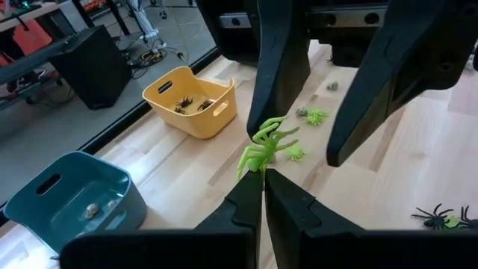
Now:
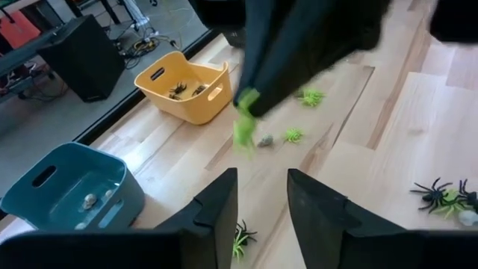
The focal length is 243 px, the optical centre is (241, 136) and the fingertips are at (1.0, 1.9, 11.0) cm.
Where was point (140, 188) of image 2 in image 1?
[143, 200]
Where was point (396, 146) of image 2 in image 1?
[398, 169]
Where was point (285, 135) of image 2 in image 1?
[287, 153]
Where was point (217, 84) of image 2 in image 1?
[223, 100]
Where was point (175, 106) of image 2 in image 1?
[180, 120]
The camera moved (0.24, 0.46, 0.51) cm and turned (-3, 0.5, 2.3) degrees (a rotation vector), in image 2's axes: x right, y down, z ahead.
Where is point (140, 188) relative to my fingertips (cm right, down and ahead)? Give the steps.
In image 1: (143, 200)
Lens distortion: small
Without the rotation = (143, 200) rotated by (3, -0.5, -2.3) degrees = (144, 191)
Disparity in x = 144 - 140 = 4 px, too small to triangulate
Estimated depth: about 30.0 cm
Right of the camera = (x - centre x) * depth / focal length = (140 - 241) * 30.0 / 243 = -12.5 cm
Down from the camera = (y - centre y) * depth / focal length = (188 - 136) * 30.0 / 243 = 6.4 cm
From the fingertips = (right, down, depth) - fingertips = (-12.5, 6.4, 30.0) - (1.0, 1.9, 11.0) = (-13.5, 4.5, 19.0) cm
Between the fingers? no
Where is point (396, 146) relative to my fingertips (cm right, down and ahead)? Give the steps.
In image 1: (398, 169)
Lens distortion: small
Without the rotation = (398, 169) rotated by (3, -0.5, -2.3) degrees = (395, 150)
Disparity in y = 150 - 146 = 4 px, too small to triangulate
Estimated depth: about 26.8 cm
Right of the camera: about 17.4 cm
Down from the camera: about 1.1 cm
From the fingertips = (right, down, depth) - fingertips = (17.4, 1.1, 26.8) - (1.0, 1.9, 11.0) = (16.4, -0.8, 15.8) cm
Between the fingers? no
